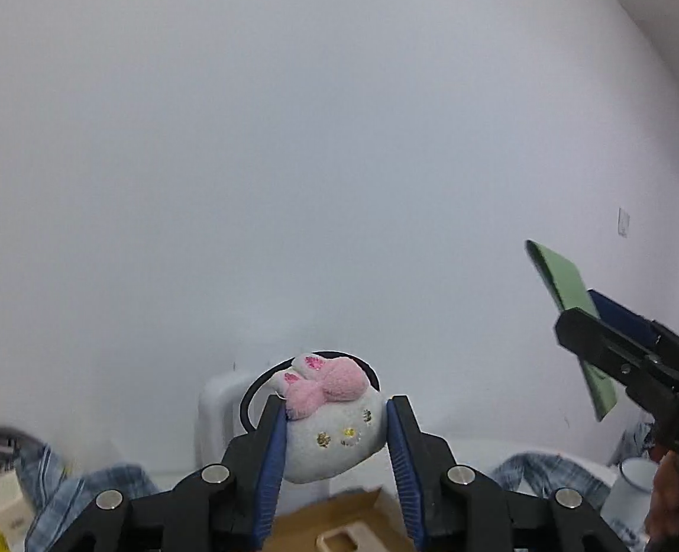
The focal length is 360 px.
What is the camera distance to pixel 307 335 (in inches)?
21.13

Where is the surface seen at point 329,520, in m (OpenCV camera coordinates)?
(-0.013, 0.309, 0.386)

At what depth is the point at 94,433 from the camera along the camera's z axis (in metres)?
0.42

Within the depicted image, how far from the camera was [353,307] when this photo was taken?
22.04 inches

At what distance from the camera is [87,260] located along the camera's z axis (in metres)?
0.40

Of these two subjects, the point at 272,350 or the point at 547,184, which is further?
the point at 547,184

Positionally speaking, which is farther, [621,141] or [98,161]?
[621,141]

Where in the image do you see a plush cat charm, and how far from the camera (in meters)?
[331, 442], 0.106 meters

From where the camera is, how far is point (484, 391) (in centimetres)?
71.5

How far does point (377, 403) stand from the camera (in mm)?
116

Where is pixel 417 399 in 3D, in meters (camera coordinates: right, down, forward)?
(0.148, 0.228, 0.642)

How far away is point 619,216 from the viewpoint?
2.894 feet

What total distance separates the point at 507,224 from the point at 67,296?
2.494ft

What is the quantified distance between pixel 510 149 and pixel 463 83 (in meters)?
0.17

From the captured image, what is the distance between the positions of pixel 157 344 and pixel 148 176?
8.89 inches

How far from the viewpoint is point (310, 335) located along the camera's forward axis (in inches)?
21.19

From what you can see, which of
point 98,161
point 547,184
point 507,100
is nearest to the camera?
point 98,161

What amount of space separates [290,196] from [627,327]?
1.404 feet
